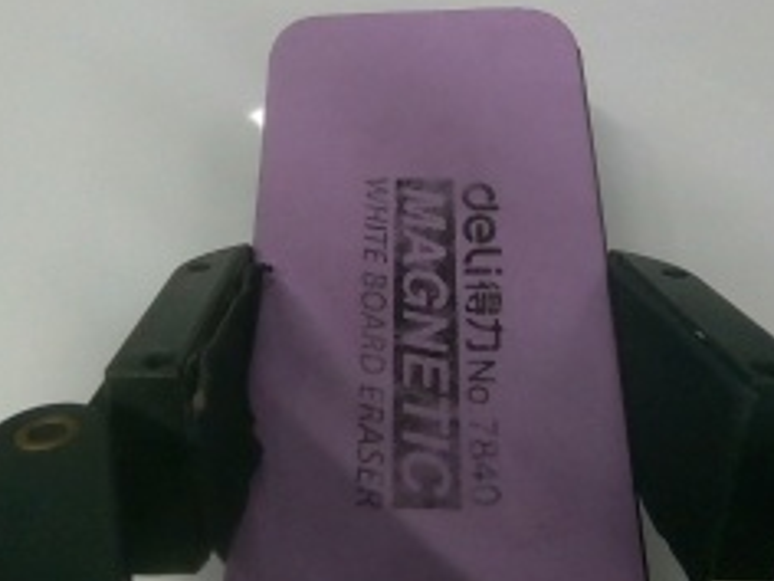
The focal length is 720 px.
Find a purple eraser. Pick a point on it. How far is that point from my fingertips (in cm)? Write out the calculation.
Where the fingertips would meet: pixel (412, 310), depth ≈ 11.2 cm
Purple eraser: pixel (437, 546), depth ≈ 7.6 cm
Ahead = object depth - fingertip depth = 7.6 - 11.2 = -3.6 cm
Right of the fingertips ≈ 0.0 cm
Down from the fingertips ≈ 2.3 cm
Straight-line distance = √(ahead² + right² + down²) = √((-3.6)² + 0.0² + 2.3²) = 4.3 cm
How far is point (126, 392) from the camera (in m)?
0.066
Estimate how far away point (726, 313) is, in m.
0.075
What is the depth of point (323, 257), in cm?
8.9
